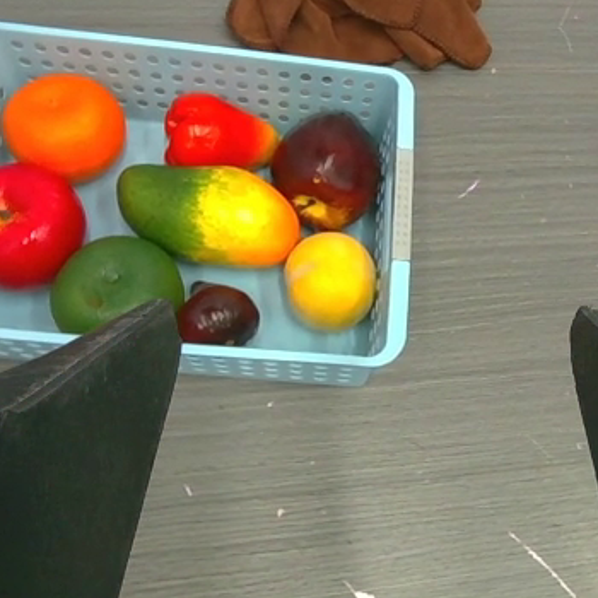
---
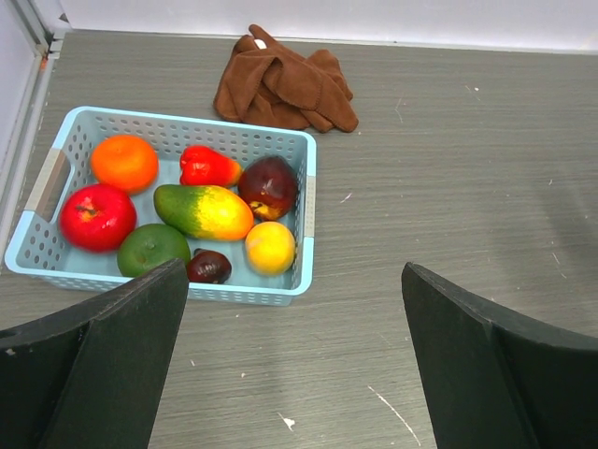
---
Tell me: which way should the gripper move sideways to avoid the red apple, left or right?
Right.
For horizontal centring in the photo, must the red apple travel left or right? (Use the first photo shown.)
Right.
